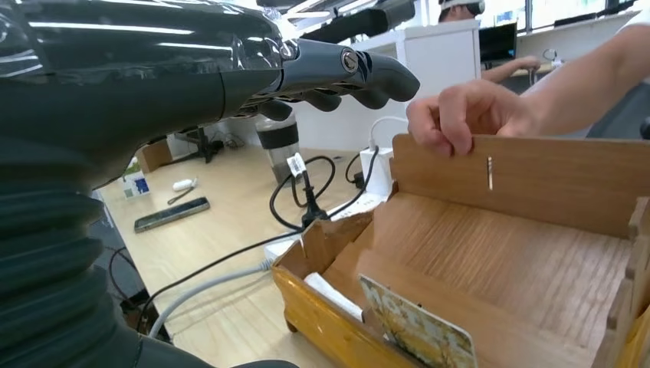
I need to know if the surface at (332, 35) is closer than 70 centimetres to the camera. Answer yes or no. yes
I need to know if the surface at (338, 36) is closer than 30 centimetres to the camera. Answer yes or no. no
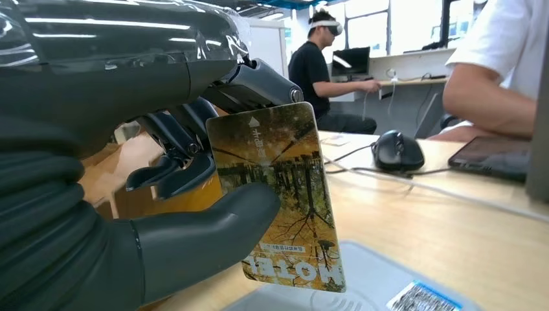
I need to know if the surface at (344, 107) is closer than 100 centimetres to the camera. Answer yes or no. no
I need to know if the surface at (348, 109) is closer than 300 centimetres to the camera. Answer yes or no. yes
